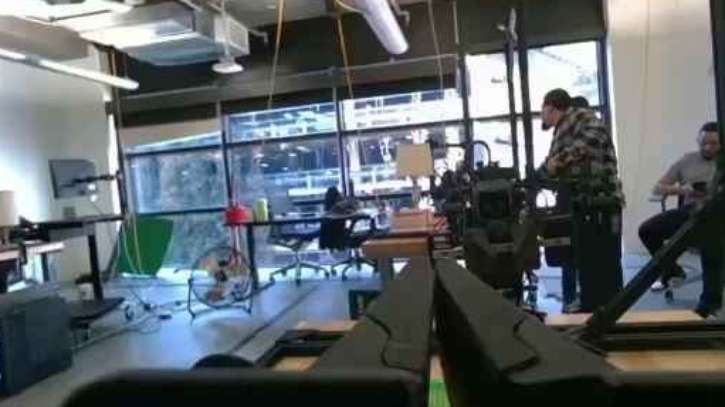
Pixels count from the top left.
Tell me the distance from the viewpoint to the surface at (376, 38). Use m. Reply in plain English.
It's roughly 4.90 m from the lens.
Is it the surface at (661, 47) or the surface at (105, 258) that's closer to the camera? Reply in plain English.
The surface at (661, 47) is closer to the camera.
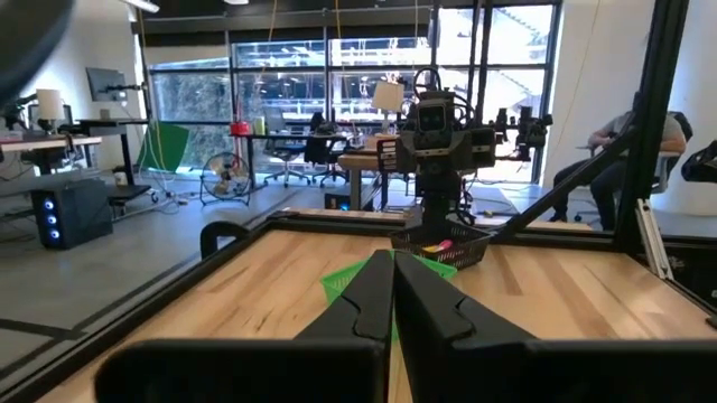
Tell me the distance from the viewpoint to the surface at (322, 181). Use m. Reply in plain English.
It's roughly 4.50 m from the lens.
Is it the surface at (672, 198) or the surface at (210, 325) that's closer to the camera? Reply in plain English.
The surface at (210, 325) is closer to the camera.
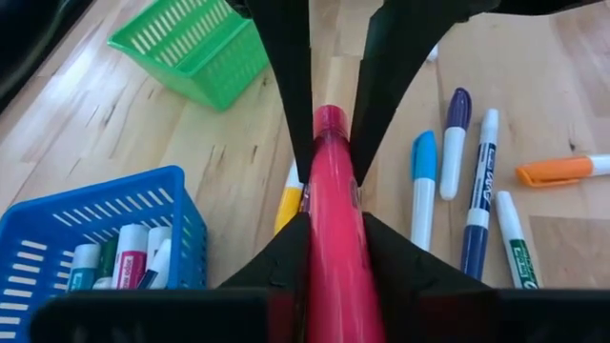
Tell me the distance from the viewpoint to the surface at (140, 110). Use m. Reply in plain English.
It's roughly 0.29 m from the lens.
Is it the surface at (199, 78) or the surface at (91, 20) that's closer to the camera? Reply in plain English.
The surface at (199, 78) is closer to the camera.
